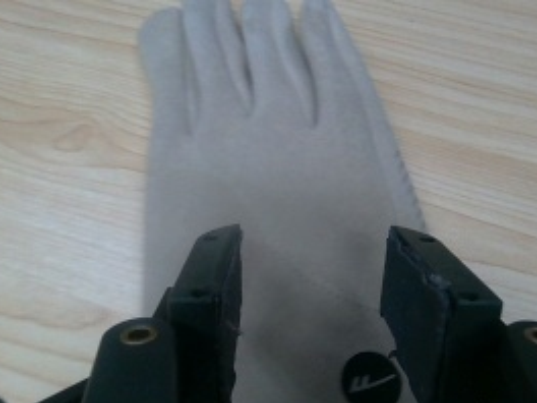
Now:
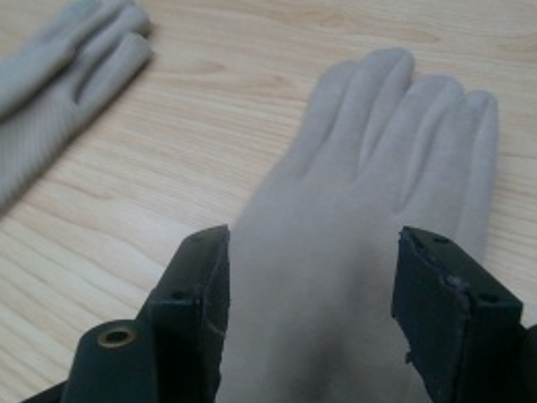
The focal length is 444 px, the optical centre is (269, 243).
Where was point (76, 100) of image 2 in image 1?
out of view
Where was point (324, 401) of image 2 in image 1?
moved
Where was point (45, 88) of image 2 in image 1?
out of view
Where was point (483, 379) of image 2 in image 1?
on the gripper
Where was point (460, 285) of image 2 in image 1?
on the gripper
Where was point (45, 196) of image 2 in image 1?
out of view
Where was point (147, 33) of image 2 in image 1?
out of view
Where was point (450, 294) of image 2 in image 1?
on the gripper
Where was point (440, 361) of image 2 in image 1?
on the gripper
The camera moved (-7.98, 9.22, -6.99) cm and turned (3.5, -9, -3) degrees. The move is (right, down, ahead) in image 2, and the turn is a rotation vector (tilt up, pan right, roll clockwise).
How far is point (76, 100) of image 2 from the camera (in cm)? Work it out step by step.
In image 1: out of view, so can't triangulate
Depth by eye ~ 20.9 cm
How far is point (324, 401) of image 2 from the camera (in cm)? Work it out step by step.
In image 1: it moved, so can't triangulate
Depth by eye ~ 10.3 cm
